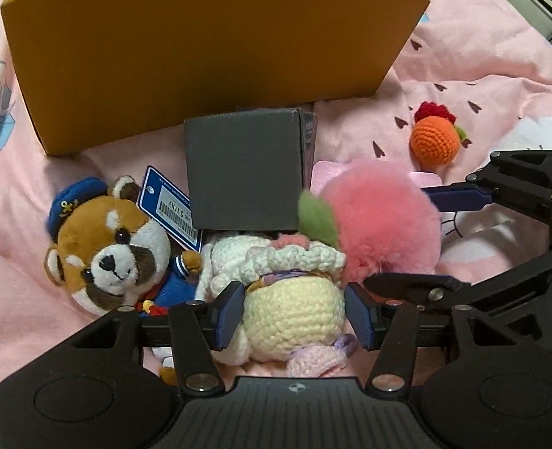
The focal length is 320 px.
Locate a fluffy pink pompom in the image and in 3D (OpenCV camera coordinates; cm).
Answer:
(380, 220), at (5.5, -0.2, 16.1)

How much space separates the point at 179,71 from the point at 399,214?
152 millimetres

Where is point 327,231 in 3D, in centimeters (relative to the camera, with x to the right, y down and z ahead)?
(2.7, 0.3, 16.4)

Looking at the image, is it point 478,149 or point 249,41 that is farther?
point 478,149

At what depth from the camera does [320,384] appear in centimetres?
6.1

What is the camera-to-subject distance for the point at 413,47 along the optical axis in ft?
0.945

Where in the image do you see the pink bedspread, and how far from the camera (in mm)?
[486, 71], 268 mm

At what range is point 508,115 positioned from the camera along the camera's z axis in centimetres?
23.1

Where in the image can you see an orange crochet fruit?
(435,141)

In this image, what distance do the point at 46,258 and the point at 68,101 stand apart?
0.089 m

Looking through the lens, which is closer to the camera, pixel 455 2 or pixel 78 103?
pixel 78 103

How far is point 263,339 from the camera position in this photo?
0.130 meters

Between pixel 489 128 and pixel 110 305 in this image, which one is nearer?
pixel 110 305

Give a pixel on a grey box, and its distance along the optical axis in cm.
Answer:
[244, 169], 17.8 cm

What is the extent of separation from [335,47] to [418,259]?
160mm

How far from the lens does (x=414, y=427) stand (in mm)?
46

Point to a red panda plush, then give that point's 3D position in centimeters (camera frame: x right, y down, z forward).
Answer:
[112,245], at (-8.1, 1.1, 14.3)

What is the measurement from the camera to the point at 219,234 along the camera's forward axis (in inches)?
7.79

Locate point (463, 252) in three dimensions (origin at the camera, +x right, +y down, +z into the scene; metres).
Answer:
(0.128, 0.020, 0.189)

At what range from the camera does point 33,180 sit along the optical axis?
0.161m

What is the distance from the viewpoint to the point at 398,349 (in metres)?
0.073

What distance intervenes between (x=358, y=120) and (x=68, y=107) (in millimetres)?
220

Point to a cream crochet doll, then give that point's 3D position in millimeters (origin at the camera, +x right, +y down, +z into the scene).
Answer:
(295, 313), at (8, 37, 128)
